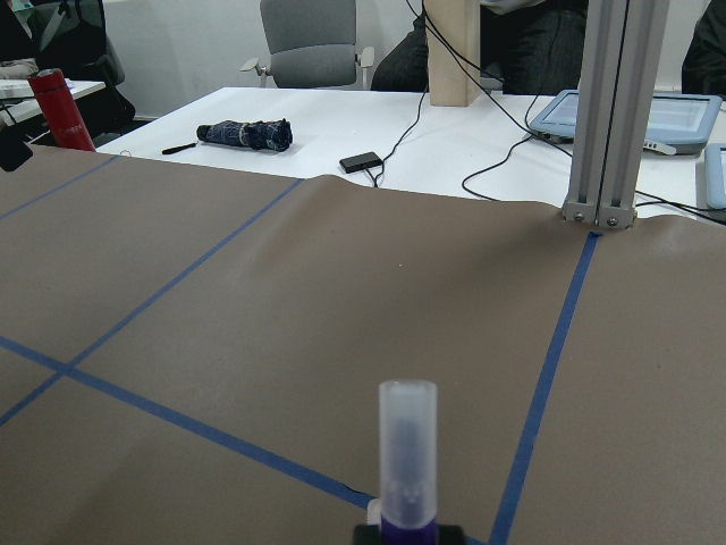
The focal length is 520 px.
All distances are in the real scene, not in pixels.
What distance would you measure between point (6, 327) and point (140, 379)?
8.16 inches

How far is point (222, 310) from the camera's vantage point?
527 millimetres

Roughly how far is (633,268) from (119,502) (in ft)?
1.55

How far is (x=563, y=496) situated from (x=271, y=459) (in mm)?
197

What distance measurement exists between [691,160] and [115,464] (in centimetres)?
92.2

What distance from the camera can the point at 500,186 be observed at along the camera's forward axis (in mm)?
882

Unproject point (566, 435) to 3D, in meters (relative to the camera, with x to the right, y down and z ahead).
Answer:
(0.140, 0.114, 0.361)

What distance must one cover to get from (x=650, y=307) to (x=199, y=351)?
0.40 meters

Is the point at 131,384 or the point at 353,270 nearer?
the point at 131,384

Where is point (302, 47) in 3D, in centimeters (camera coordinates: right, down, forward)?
(-28.6, -104.8, 245.5)

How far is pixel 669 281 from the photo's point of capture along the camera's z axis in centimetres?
47.3

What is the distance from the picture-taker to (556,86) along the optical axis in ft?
4.19

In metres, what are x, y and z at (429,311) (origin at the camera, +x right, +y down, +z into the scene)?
(0.061, 0.038, 0.484)

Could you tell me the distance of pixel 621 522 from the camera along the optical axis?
309 mm

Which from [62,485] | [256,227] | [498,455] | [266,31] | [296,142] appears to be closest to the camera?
[498,455]

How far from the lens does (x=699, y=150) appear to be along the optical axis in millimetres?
864

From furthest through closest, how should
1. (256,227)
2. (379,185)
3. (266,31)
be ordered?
1. (266,31)
2. (379,185)
3. (256,227)

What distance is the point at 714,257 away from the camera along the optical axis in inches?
19.34

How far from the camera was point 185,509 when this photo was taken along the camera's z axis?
0.35 meters

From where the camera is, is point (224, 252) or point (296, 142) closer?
point (224, 252)

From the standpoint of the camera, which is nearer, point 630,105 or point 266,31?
point 630,105

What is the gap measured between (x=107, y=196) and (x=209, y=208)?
0.648 feet

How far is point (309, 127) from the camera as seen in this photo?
1.24m
